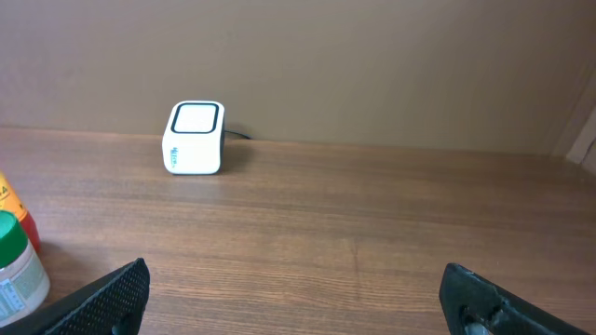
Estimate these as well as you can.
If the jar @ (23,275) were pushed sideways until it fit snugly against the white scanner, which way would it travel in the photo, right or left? right
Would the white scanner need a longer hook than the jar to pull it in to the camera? yes
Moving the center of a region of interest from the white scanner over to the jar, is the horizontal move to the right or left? left
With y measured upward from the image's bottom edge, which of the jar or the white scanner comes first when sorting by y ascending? the jar
